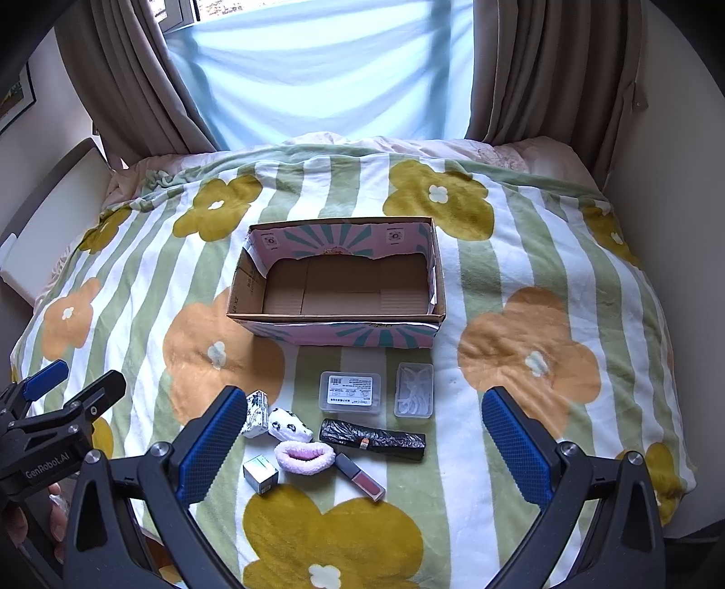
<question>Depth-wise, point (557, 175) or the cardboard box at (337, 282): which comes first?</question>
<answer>cardboard box at (337, 282)</answer>
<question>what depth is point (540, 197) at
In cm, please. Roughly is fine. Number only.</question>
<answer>57</answer>
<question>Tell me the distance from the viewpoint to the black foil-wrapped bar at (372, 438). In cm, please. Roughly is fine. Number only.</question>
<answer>35</answer>
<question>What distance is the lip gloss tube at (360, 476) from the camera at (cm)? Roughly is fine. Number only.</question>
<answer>32</answer>
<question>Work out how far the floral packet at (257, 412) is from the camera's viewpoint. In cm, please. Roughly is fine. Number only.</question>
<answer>36</answer>
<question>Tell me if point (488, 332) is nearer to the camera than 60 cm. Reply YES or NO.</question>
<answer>YES</answer>
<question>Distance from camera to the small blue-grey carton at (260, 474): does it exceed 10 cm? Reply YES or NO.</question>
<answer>YES</answer>
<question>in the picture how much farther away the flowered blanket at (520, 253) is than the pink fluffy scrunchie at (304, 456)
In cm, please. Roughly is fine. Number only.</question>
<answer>13</answer>
